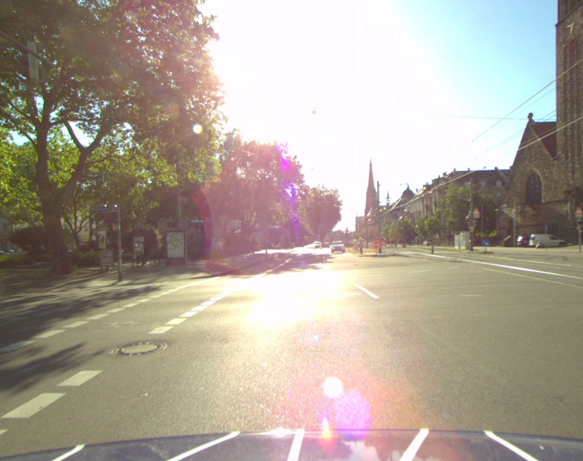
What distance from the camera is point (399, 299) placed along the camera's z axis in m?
9.72

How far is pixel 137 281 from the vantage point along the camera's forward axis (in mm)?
17057

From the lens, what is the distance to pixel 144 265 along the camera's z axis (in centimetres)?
2443

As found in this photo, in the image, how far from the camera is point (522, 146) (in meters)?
63.7

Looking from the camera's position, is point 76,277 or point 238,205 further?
point 238,205

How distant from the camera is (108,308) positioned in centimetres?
935

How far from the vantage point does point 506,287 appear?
37.7 ft

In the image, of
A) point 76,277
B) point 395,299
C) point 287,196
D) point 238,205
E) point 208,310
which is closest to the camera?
point 208,310

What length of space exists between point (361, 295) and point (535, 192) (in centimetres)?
6419

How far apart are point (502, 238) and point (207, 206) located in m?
49.6

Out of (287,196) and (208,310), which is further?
(287,196)

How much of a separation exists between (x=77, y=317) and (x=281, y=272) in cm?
1232

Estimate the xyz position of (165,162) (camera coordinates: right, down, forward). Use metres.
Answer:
(-8.41, -4.54, 25.13)

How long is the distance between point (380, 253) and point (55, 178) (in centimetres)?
2713

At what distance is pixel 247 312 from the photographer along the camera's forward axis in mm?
8340

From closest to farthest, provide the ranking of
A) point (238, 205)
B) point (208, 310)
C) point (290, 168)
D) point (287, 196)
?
point (208, 310) < point (238, 205) < point (290, 168) < point (287, 196)

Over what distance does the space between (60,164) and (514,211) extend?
205 feet

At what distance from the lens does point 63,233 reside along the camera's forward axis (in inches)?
798

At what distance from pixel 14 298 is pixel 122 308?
611 centimetres

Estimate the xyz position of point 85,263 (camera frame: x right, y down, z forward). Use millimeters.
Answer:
(-13578, 2216, 24543)

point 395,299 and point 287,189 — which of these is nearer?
point 395,299

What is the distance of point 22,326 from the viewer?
25.3ft

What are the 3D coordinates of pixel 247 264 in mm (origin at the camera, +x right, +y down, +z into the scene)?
(-3097, 2490, 26273)
